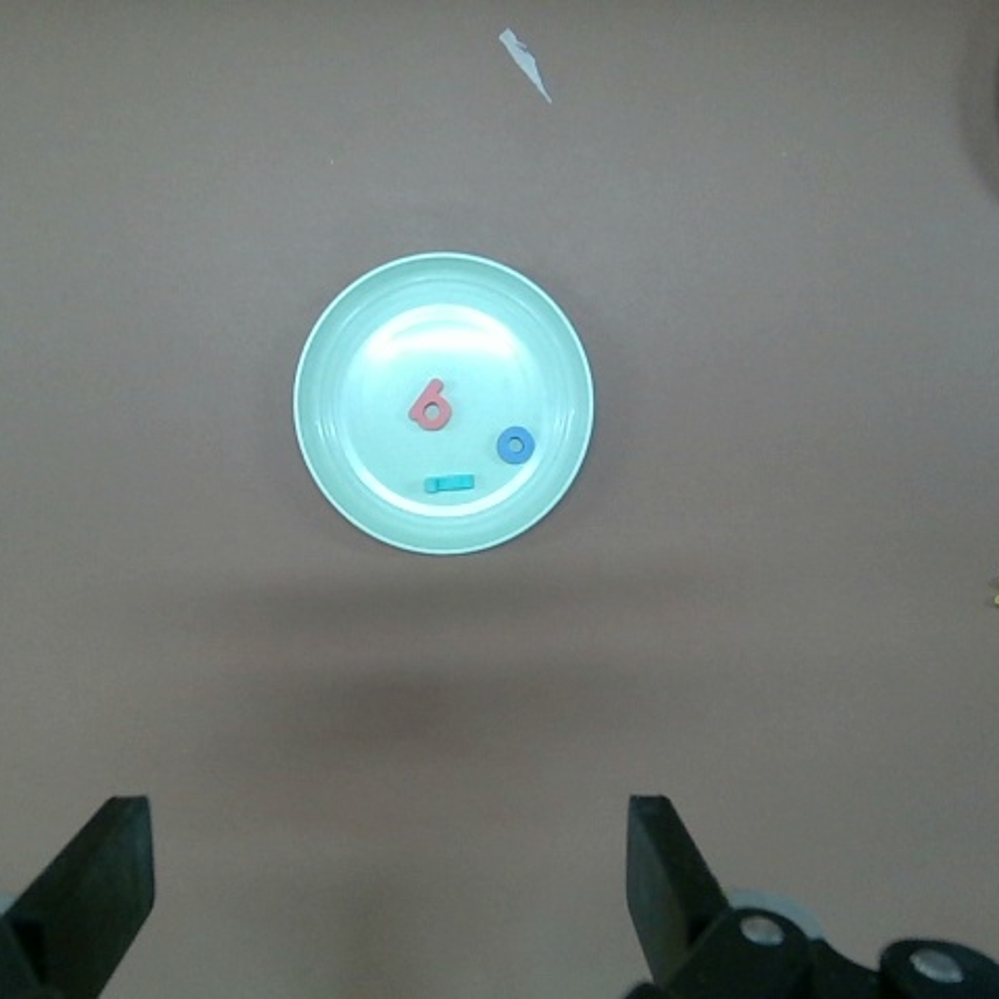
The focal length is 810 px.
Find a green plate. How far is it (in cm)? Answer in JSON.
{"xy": [375, 354], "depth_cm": 54.5}
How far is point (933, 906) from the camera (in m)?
0.60
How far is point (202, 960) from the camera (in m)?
0.61
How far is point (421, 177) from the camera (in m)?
0.54
